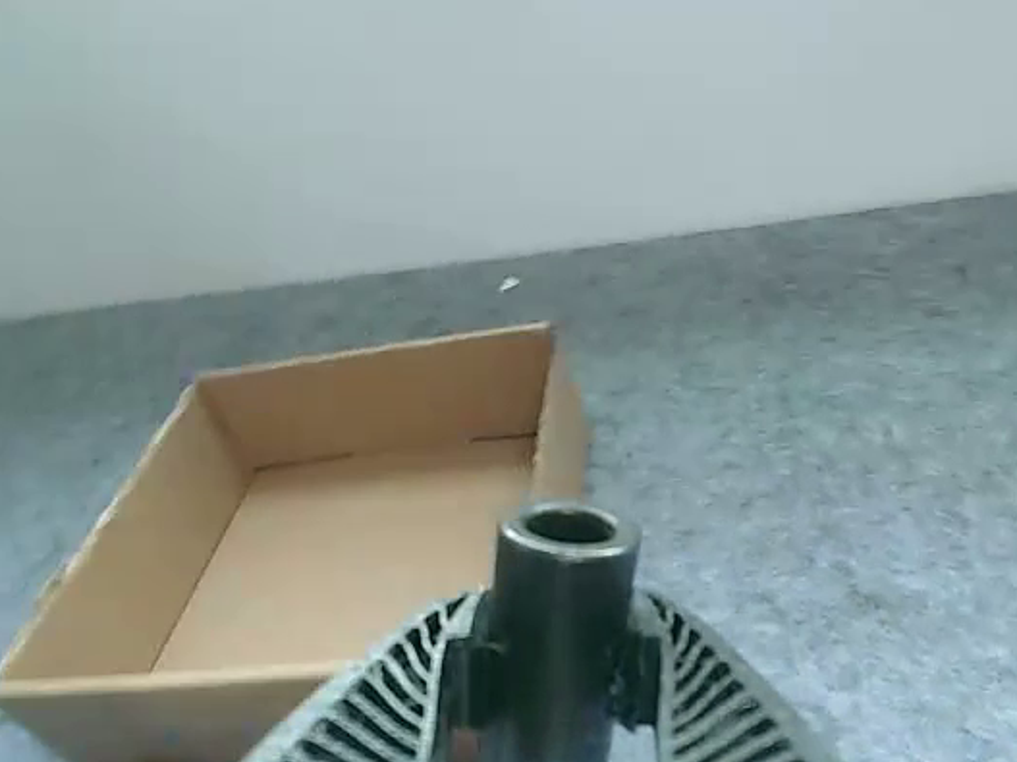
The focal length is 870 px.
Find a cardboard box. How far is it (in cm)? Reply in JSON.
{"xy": [313, 500], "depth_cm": 35.7}
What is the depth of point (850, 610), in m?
0.260
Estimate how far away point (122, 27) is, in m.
0.429
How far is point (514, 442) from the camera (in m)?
0.355
